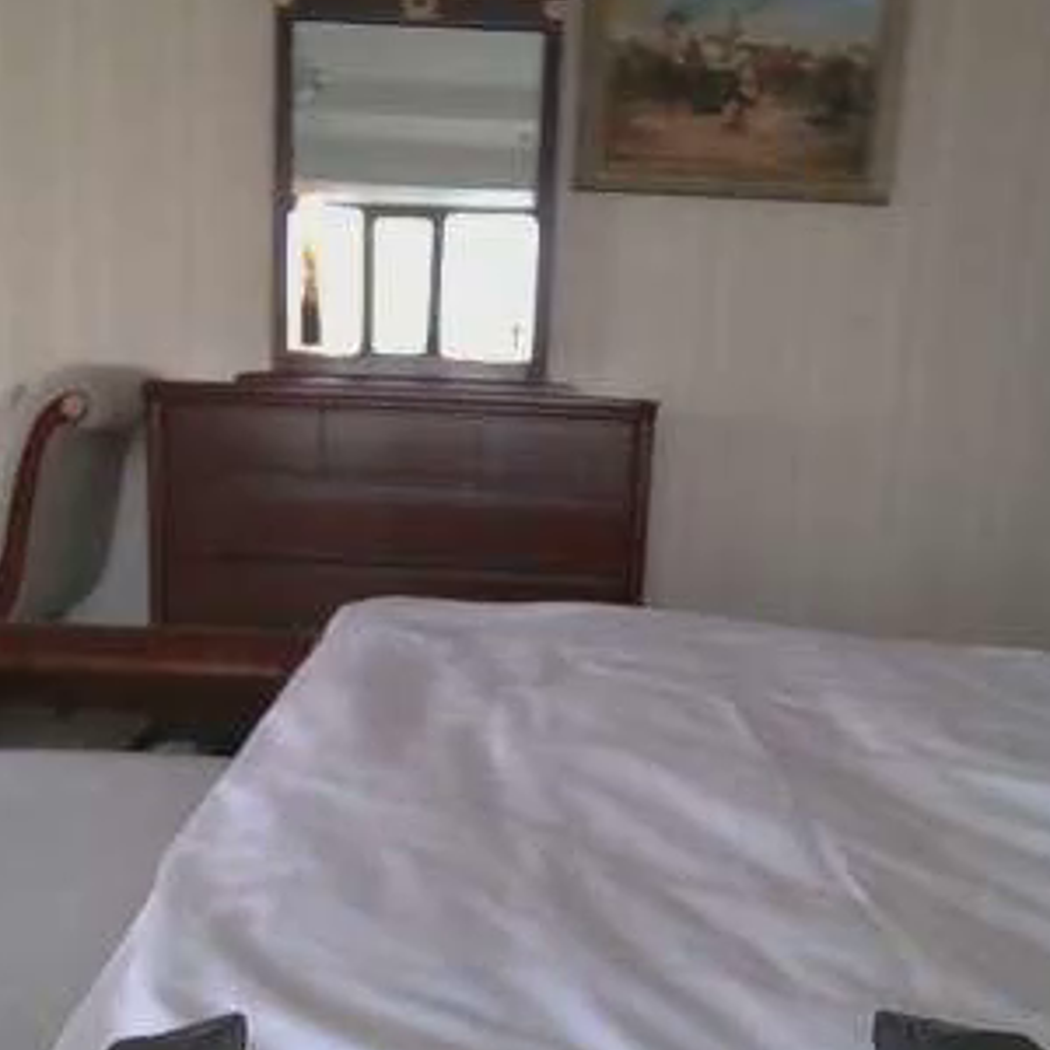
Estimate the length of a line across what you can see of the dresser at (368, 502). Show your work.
True size ~ 112.7 cm
Edges: (152, 502), (645, 502)
Apparent size = 645 - 152 = 493 px
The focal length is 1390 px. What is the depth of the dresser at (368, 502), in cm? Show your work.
Depth = focal length * true size / apparent size = 1390 * 112.7 / 493 = 317.8 cm
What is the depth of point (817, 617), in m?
3.73
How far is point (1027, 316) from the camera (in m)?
3.54
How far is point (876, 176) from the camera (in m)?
3.44
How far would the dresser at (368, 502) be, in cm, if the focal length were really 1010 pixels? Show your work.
Depth = focal length * true size / apparent size = 1010 * 112.7 / 493 = 230.9 cm
